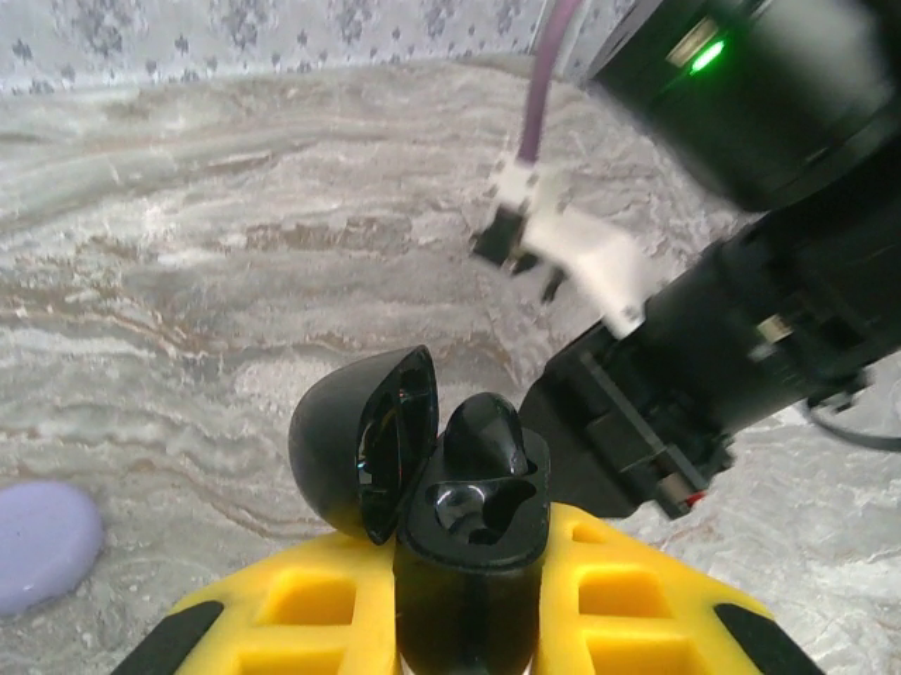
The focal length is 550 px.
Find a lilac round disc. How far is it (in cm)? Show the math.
Pixel: (51, 528)
Opposite edges: (52, 483), (52, 598)
Apparent size = 598 - 483 = 115 px
Real size ≈ 4.4 cm
Distance from the camera = focal length · real size / apparent size = 550 · 4.4 / 115 = 21.0 cm
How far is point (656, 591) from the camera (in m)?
0.067
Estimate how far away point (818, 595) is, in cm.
30.7
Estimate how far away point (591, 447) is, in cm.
20.4
